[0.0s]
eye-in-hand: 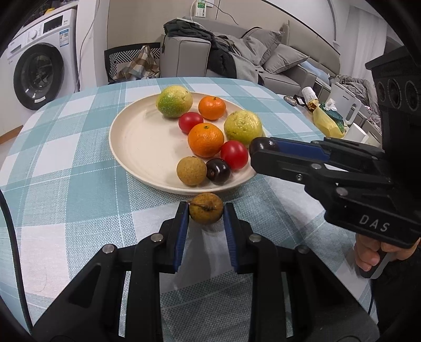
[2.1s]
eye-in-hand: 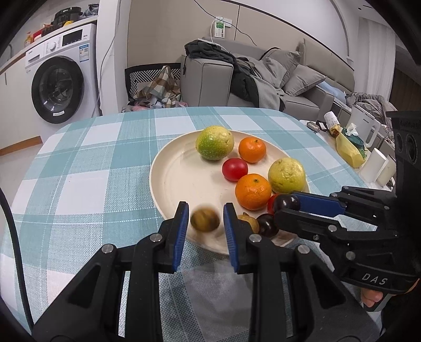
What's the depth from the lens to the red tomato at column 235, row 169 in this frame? around 19.0cm
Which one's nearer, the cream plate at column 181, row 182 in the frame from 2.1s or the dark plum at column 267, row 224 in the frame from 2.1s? the dark plum
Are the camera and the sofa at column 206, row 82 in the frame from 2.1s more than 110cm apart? nope
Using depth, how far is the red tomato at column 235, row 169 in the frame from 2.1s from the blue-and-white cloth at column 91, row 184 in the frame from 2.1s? around 18.6cm
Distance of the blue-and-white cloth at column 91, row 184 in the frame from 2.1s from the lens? around 17.4cm
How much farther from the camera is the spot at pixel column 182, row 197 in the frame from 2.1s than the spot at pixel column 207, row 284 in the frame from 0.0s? 7.6cm
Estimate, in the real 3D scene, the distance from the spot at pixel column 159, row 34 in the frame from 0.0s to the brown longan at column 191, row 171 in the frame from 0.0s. around 159.3cm
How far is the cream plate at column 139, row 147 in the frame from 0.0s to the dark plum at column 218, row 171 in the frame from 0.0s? around 9.8cm
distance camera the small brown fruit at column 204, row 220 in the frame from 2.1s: around 11.5cm
